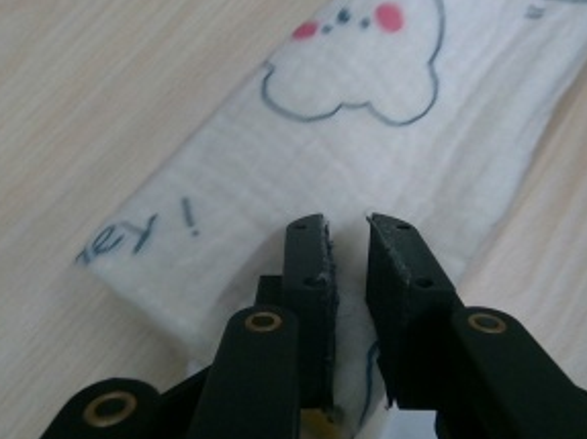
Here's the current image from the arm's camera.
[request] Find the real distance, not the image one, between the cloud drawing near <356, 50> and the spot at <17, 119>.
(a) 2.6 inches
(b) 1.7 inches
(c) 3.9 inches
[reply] (c)
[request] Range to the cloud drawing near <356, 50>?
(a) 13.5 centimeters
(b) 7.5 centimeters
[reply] (a)
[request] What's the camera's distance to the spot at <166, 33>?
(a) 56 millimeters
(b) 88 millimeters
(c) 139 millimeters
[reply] (c)
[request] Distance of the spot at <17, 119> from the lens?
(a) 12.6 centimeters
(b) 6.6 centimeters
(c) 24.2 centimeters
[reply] (a)
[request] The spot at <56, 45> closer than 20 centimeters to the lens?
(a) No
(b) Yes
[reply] (b)
